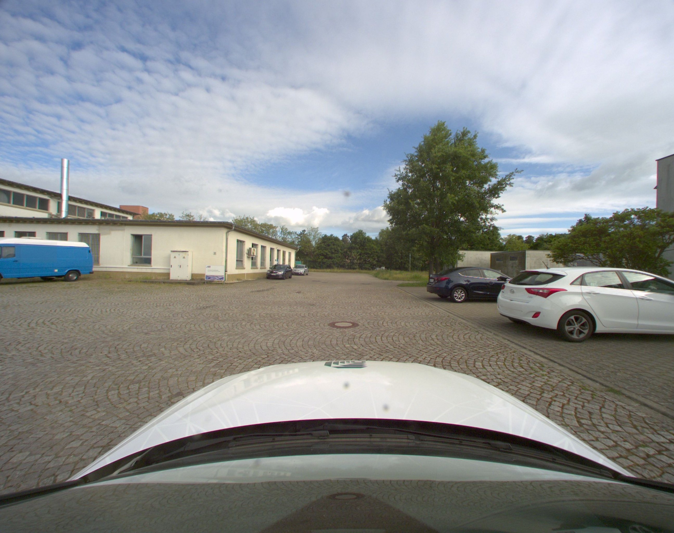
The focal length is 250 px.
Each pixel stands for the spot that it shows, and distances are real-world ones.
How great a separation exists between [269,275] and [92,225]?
13.0 meters

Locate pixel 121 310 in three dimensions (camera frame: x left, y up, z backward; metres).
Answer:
(6.81, -1.38, -7.78)

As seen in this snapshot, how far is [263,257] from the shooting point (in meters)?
26.6

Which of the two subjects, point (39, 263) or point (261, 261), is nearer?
point (39, 263)

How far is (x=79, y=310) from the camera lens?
7.53 m

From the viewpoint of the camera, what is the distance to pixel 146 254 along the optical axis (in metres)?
20.0

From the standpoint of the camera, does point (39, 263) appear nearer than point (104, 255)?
Yes

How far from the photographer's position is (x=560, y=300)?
5.00m

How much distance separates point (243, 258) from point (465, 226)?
17.5m

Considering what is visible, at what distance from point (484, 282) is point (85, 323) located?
1275cm

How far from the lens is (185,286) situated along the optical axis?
49.0 ft

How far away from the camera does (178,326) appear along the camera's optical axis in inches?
239

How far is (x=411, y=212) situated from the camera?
17.7m

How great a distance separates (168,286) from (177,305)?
23.1 feet

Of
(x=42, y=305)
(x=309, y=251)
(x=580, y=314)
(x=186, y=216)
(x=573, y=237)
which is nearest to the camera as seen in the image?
(x=580, y=314)

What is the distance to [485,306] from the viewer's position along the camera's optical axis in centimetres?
917

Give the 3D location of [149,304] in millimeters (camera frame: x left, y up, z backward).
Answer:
(6851, -1385, -8998)

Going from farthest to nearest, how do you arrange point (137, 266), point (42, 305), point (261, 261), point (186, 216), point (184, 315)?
1. point (186, 216)
2. point (261, 261)
3. point (137, 266)
4. point (42, 305)
5. point (184, 315)

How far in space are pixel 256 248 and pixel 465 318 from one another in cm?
2134

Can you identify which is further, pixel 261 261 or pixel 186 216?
pixel 186 216

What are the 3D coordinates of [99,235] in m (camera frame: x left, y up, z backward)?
(17.59, 2.09, -18.29)

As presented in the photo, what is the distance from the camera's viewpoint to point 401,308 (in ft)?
28.9

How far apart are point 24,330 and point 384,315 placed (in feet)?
27.3
